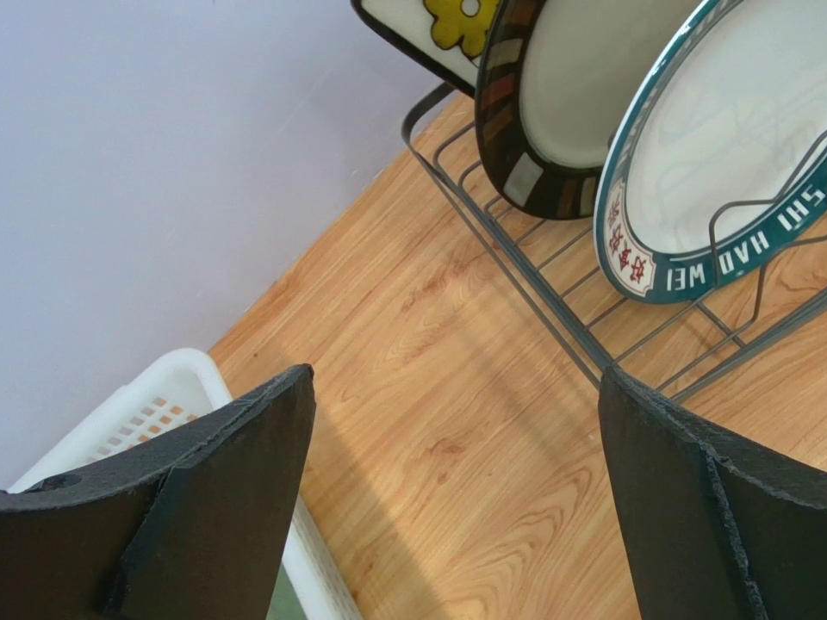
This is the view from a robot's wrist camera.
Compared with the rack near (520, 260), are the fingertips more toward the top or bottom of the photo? Bottom
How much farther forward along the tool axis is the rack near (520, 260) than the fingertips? About 21.9 cm
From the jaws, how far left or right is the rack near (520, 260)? 4.5 cm to the right
